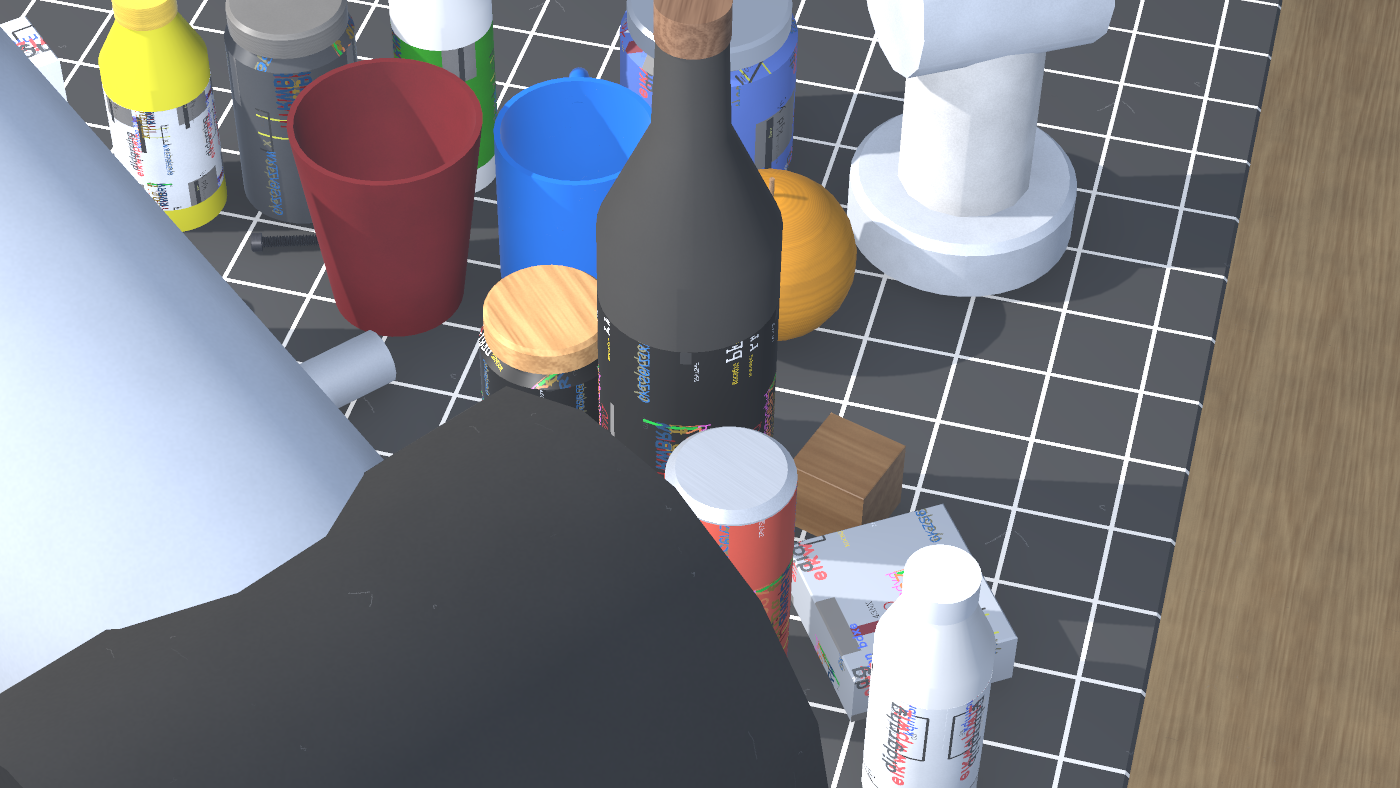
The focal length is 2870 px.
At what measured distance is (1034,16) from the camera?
1.296 metres

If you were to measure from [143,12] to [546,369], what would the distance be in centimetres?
27.5

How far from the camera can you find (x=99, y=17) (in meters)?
1.545

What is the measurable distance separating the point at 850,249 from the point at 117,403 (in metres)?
0.894

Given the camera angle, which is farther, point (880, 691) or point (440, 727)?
point (880, 691)

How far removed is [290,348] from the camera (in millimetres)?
1373

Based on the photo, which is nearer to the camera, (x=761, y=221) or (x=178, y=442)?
(x=178, y=442)

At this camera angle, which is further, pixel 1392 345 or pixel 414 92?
pixel 1392 345

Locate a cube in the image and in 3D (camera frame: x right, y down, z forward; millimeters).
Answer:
[847,477], at (65, 37, 1268)

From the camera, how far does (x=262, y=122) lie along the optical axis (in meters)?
1.382

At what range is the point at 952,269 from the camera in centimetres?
138.6

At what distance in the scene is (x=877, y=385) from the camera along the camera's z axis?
1.361m

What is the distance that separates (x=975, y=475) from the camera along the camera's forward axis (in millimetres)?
1322

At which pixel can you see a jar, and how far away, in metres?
(271, 84), 1.362 metres

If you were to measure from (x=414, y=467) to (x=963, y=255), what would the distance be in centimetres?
91.8

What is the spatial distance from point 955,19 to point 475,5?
9.44 inches

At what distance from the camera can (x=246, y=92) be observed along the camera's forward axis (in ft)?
4.508

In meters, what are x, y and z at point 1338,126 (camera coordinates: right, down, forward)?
(0.589, -0.247, 2.645)

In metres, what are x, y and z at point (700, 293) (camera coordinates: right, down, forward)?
(0.000, -0.040, 1.140)
